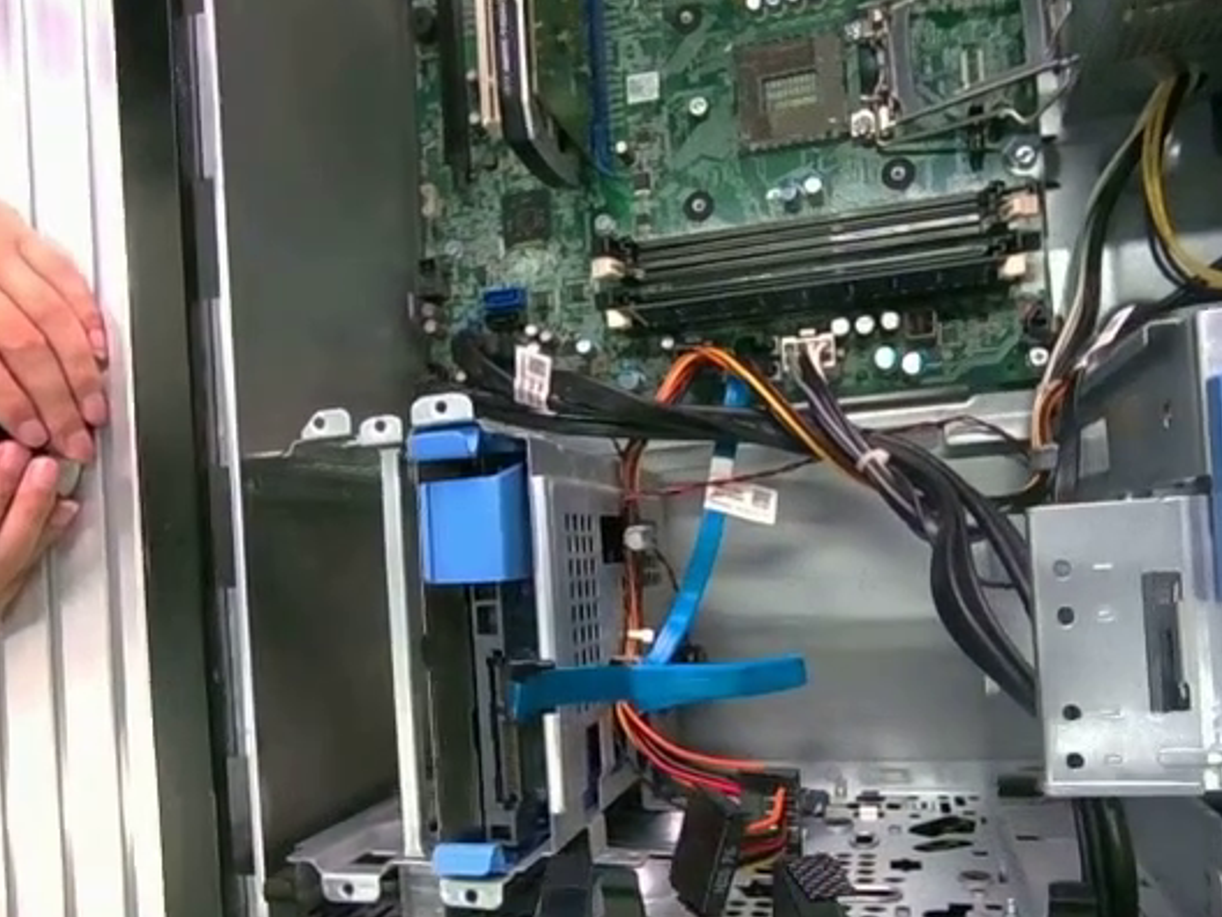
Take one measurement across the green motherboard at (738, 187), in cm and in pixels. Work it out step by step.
Real size ≈ 24.1 cm
Edge pixels: (422, 187), (1035, 187)
Size in pixels = 1035 − 422 = 613 px
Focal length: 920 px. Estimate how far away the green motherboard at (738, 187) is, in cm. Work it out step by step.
Depth = focal length × real size ÷ size in pixels = 920 × 24.1 ÷ 613 = 36.2 cm
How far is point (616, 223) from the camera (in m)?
0.37
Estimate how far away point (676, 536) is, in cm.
38.2
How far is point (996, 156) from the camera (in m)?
0.33
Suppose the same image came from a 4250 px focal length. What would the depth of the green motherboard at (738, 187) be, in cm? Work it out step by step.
Depth = focal length × real size ÷ size in pixels = 4250 × 24.1 ÷ 613 = 167.1 cm
